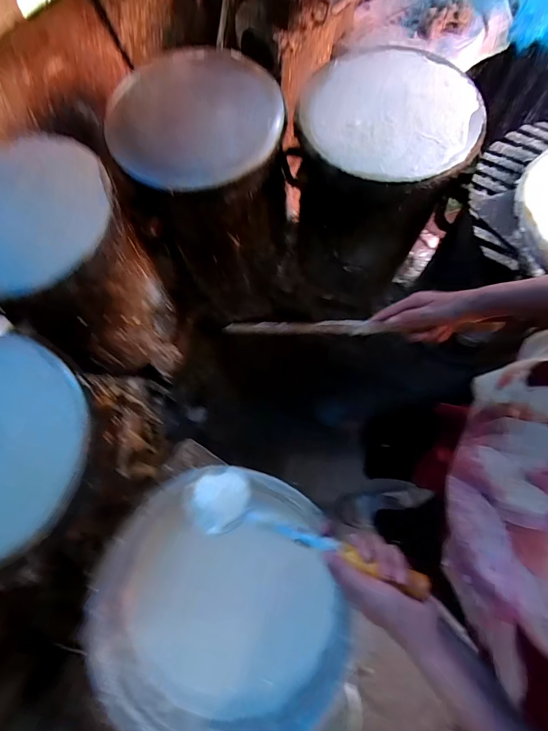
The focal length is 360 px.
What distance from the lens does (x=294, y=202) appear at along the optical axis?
143.5 cm

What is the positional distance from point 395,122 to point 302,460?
3.536 feet

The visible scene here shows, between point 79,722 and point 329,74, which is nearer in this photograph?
point 329,74

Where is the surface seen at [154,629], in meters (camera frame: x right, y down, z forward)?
(-0.245, 0.541, 0.728)

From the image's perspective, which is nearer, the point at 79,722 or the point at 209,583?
the point at 209,583

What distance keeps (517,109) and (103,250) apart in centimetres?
179.2

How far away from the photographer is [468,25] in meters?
1.096

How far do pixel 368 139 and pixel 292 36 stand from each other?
460 millimetres

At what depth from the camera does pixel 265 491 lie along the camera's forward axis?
28.19 inches

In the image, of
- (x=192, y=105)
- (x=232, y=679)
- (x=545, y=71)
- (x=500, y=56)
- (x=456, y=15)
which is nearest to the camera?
(x=232, y=679)

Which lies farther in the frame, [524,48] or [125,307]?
[524,48]

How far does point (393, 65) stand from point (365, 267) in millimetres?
461

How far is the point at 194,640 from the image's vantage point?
29.08 inches

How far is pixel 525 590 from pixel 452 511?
10.3 cm

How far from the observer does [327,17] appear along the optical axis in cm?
93.4

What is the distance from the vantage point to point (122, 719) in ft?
2.111

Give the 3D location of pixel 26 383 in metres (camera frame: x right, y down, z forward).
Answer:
(-0.429, 0.031, 0.617)

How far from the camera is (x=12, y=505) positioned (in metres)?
0.575

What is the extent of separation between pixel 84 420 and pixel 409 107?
0.865 m

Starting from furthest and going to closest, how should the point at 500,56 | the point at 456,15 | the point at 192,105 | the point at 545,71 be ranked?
the point at 545,71 > the point at 500,56 > the point at 456,15 > the point at 192,105

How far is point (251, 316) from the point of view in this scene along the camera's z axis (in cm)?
132.7

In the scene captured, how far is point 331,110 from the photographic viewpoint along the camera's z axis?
768mm

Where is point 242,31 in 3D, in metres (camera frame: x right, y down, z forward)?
(-0.096, -1.011, 1.076)
